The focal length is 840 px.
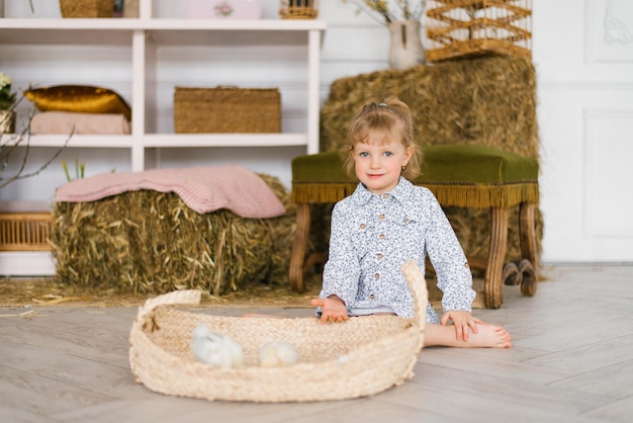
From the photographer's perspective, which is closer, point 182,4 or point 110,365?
point 110,365

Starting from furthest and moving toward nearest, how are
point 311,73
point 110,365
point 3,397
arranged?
point 311,73 → point 110,365 → point 3,397

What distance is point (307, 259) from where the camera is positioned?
9.52ft

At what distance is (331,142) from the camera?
338 cm

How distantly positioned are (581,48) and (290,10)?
1310 millimetres

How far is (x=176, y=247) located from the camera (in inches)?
106

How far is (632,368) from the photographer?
1.63 metres

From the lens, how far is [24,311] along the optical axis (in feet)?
7.80

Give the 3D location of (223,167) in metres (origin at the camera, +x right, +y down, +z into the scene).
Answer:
(-0.34, -0.16, 3.11)

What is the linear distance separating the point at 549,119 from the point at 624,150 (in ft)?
1.14

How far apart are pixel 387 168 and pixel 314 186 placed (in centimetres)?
85

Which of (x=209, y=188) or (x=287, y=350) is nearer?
(x=287, y=350)

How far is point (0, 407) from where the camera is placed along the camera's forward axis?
1330mm

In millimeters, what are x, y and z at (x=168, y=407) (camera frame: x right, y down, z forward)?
(-235, 310, 1324)

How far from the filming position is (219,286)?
8.85 feet

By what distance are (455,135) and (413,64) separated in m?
0.40

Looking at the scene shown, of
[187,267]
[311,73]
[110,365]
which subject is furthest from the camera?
[311,73]

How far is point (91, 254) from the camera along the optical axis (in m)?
2.82

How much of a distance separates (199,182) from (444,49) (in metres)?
1.14

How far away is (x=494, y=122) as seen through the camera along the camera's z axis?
10.3ft

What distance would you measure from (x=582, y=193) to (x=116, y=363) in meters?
2.54

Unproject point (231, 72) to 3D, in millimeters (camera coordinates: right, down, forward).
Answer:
(-373, -607, 3648)

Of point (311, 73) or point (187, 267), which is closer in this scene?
point (187, 267)
